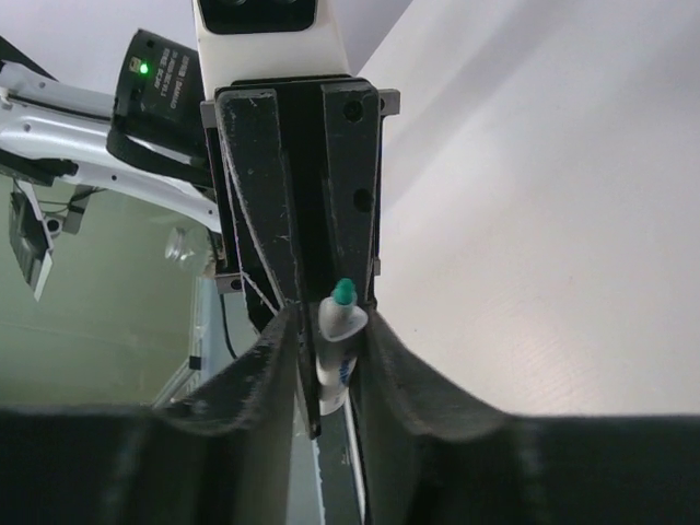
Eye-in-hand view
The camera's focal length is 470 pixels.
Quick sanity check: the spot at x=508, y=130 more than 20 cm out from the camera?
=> yes
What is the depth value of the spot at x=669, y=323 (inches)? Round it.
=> approximately 12 in
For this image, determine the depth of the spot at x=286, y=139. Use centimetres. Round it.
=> approximately 17 cm
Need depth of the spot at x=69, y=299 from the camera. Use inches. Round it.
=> approximately 62 in
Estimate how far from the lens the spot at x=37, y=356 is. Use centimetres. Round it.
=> approximately 171 cm
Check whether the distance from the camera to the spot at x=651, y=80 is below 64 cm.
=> yes
